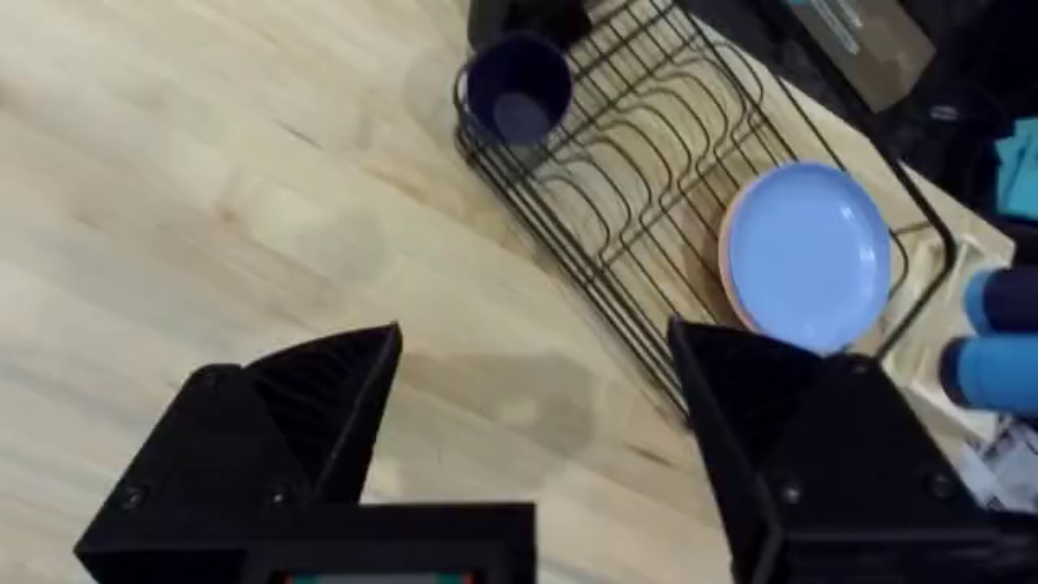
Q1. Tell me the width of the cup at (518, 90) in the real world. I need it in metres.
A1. About 0.083 meters.

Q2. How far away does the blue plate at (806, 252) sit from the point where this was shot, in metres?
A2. About 0.564 meters.

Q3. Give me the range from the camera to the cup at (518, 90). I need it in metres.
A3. About 0.507 meters.

